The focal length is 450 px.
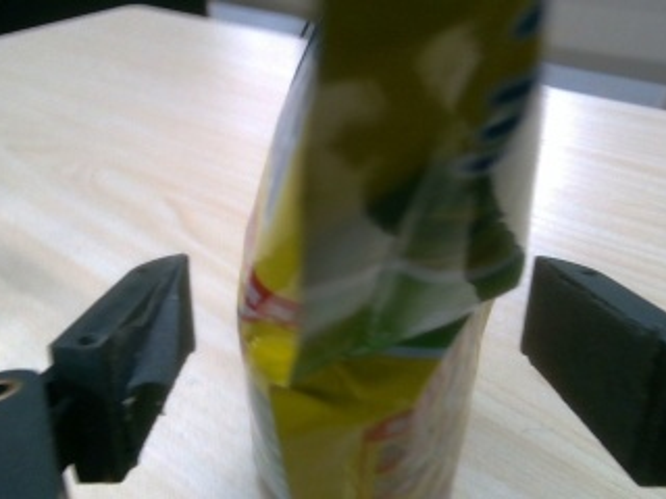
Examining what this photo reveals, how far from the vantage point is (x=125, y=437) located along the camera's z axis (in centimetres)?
6.6

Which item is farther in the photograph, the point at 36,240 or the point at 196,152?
the point at 196,152

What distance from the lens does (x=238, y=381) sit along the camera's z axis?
184 millimetres

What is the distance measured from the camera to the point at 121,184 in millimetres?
298

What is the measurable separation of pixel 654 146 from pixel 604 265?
6.20 inches

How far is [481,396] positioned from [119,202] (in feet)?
0.774

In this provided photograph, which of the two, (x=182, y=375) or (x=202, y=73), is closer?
(x=182, y=375)

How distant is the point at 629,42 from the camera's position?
1075 millimetres

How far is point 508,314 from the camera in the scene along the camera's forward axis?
21.1cm

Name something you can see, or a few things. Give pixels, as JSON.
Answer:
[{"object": "bag", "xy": [396, 208]}]

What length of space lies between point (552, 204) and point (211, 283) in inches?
8.17

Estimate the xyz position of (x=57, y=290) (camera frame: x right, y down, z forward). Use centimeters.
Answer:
(-14.1, 2.1, 22.4)

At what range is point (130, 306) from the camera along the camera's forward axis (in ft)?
0.234

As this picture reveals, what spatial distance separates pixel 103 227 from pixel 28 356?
92 mm

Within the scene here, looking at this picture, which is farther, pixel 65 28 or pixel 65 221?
pixel 65 28

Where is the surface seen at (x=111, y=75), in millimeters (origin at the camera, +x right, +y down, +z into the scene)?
(-220, -173, 439)

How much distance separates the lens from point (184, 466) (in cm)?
15.8

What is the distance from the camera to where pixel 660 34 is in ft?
3.398
